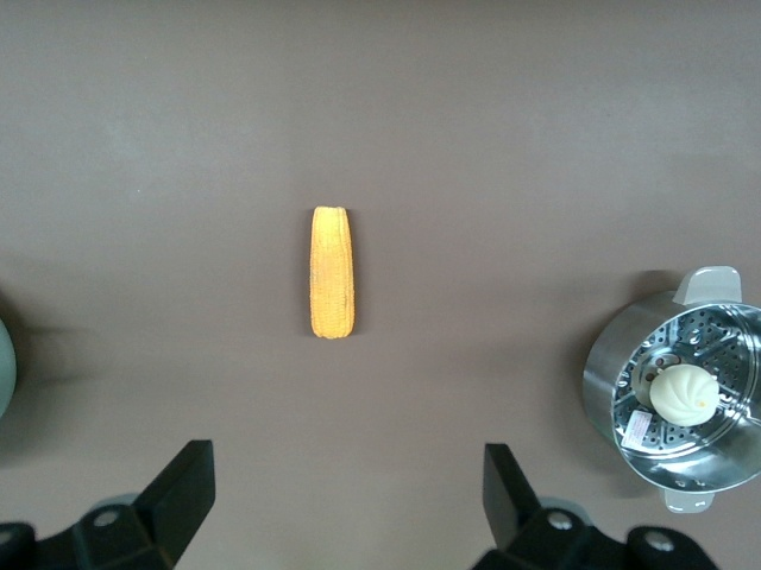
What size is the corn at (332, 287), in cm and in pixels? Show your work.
Physical size ≈ 14.9 cm
Edge pixels: (332, 208), (332, 337)
Size in the image = 337 - 208 = 129 px
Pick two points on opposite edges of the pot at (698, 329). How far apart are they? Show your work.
Physical size ≈ 27.4 cm
Edge pixels: (672, 291), (672, 511)
Size in the image = 511 - 291 = 220 px
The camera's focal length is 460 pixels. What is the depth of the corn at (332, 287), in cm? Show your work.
Depth = focal length × physical size / size in the image = 460 × 14.9 / 129 = 53.1 cm
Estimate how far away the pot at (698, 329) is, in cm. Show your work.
Depth = focal length × physical size / size in the image = 460 × 27.4 / 220 = 57.3 cm
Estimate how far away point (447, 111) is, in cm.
53.4
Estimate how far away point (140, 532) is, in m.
0.105
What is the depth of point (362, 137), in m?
0.535
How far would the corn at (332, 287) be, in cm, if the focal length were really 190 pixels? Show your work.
Depth = focal length × physical size / size in the image = 190 × 14.9 / 129 = 21.9 cm
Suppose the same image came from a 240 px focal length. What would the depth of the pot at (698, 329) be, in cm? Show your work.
Depth = focal length × physical size / size in the image = 240 × 27.4 / 220 = 29.9 cm
